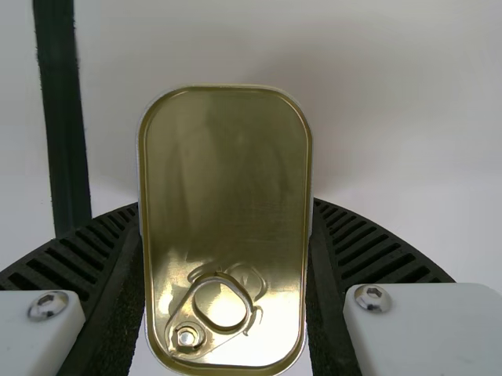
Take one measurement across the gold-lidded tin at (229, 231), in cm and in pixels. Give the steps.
True size ≈ 5.2 cm
Endpoints: (140, 231), (311, 231)
Size in the image = 311 − 140 = 171 px
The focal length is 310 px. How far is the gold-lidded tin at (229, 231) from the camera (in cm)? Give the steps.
Distance from the camera = focal length × true size ÷ size in the image = 310 × 5.2 ÷ 171 = 9.4 cm
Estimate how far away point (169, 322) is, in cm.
9.7
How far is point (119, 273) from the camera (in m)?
0.079
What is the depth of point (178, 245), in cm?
9.5
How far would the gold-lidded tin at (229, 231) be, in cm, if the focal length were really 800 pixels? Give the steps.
Distance from the camera = focal length × true size ÷ size in the image = 800 × 5.2 ÷ 171 = 24.3 cm
